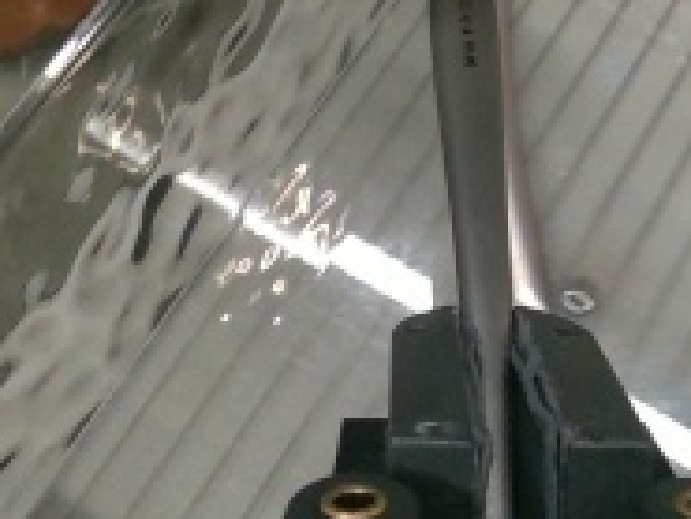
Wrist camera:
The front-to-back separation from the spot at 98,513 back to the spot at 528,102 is 2.6 cm.
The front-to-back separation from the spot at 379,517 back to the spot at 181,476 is 9.6 cm.
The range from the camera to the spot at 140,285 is 16.4 cm.
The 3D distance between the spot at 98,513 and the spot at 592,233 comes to 11.9 cm.
